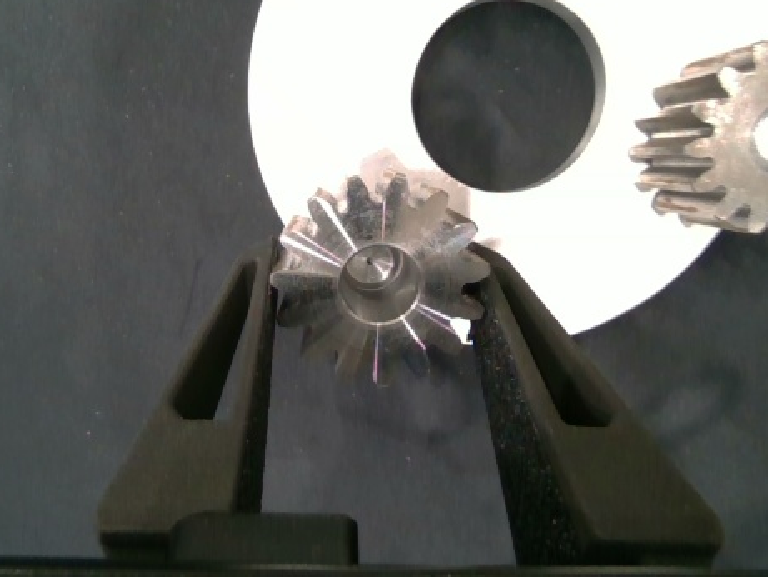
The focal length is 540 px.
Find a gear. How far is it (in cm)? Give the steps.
Location: (748, 152)
Endpoints: (743, 49), (743, 230)
Size in pixels = 230 - 49 = 181 px
Physical size ~ 4.1 cm
Distance = focal length * physical size / size in pixels = 540 * 4.1 / 181 = 12.2 cm
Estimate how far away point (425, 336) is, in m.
0.10
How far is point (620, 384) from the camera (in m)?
0.17
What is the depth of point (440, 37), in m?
0.15
